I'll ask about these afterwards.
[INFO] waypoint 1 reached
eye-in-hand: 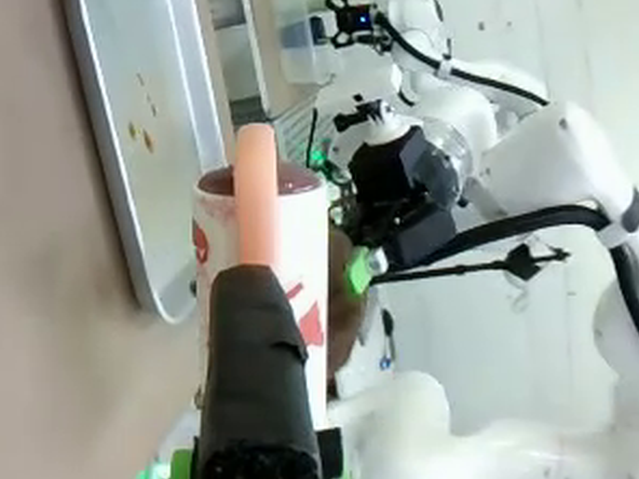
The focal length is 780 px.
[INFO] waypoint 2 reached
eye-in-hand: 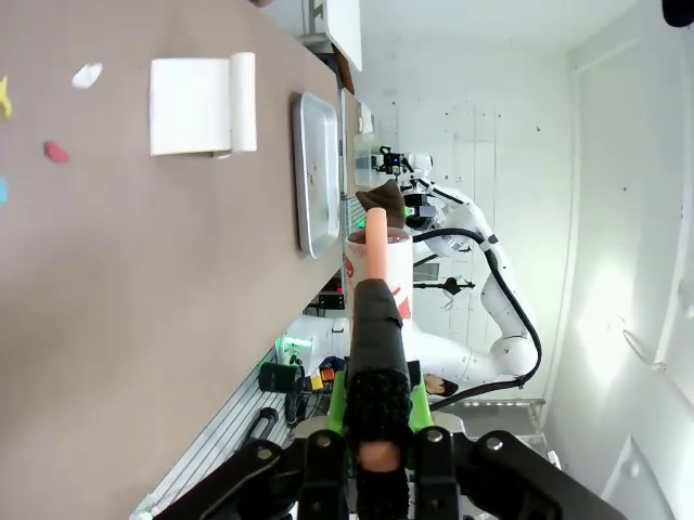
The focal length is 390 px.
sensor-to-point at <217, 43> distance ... 451 mm.
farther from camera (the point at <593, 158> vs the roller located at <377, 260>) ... The point at <593, 158>.
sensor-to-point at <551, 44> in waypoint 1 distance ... 3610 mm.
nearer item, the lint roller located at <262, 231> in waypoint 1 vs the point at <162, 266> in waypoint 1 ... The lint roller located at <262, 231> in waypoint 1.
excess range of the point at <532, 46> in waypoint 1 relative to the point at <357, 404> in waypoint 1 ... 2593 mm.
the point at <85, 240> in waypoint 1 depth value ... 634 mm.
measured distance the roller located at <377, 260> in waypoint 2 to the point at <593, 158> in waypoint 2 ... 3733 mm.
